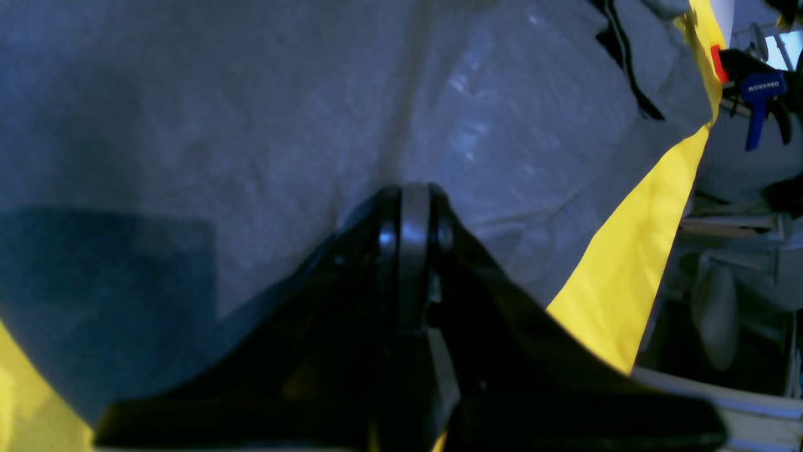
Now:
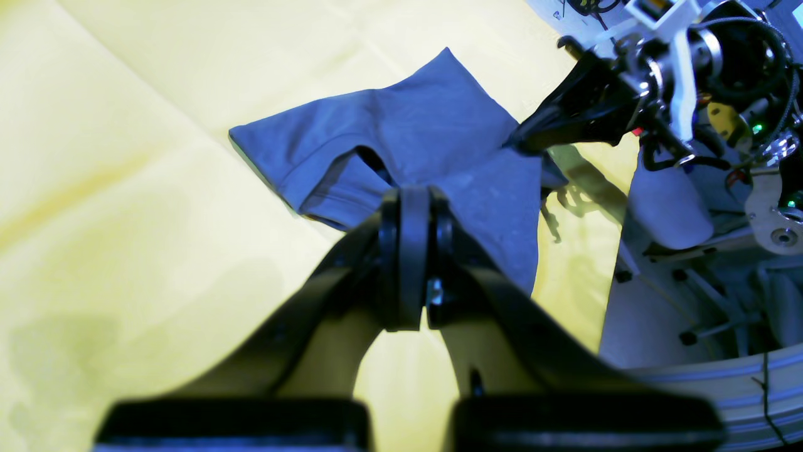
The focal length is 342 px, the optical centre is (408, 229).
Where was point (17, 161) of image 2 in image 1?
out of view
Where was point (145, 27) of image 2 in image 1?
out of view
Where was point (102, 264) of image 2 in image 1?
out of view
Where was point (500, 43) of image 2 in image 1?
out of view
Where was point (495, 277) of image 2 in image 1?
on the gripper
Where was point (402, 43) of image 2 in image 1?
out of view
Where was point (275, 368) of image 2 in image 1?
on the gripper
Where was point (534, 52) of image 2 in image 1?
out of view
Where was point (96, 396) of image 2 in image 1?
out of view
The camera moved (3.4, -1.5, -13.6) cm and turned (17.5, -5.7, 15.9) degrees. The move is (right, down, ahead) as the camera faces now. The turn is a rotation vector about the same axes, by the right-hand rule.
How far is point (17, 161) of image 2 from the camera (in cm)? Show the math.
Same point in image 1: out of view, so can't triangulate
Depth ≈ 18.9 cm
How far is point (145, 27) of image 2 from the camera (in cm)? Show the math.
Same point in image 1: out of view, so can't triangulate
Depth ≈ 26.0 cm
